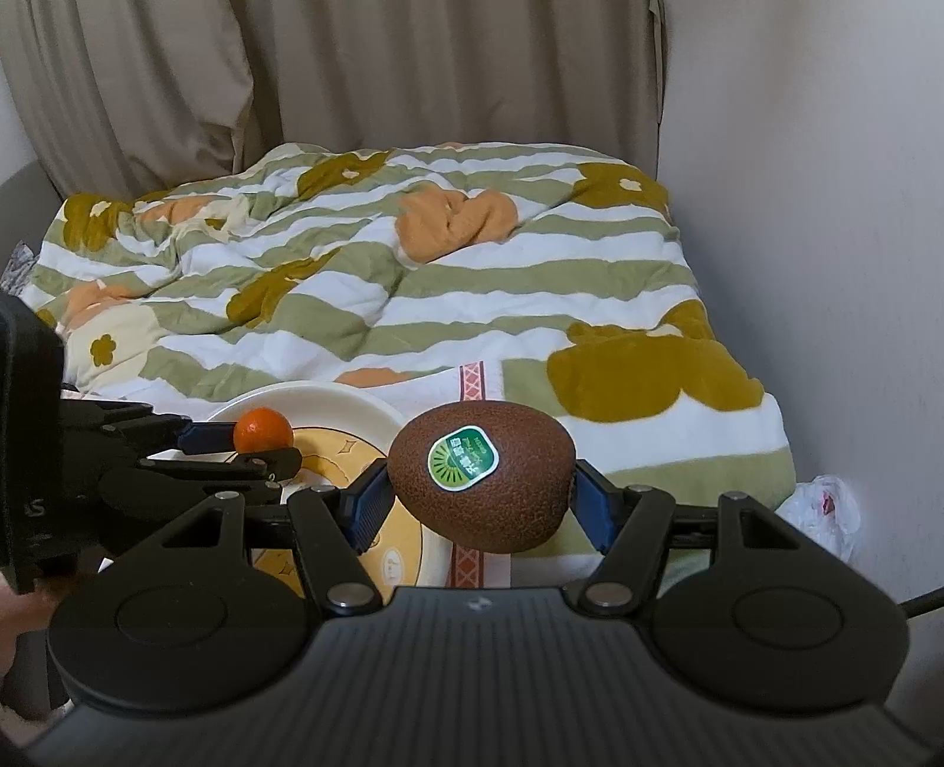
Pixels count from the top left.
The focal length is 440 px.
the kiwi at (520, 491), width
Answer in centimeters.
Answer:
5.3
0.79 cm of clearance, enough for the green sticker at (464, 458)?
Answer:
no
How far does the curtain at (412, 76) lie from the point of view of this shot? Answer in centimeters.
Answer:
103.4
Which is the more faraway one, the green sticker at (464, 458) or the crumpled plastic bag at (825, 508)?
Answer:
crumpled plastic bag
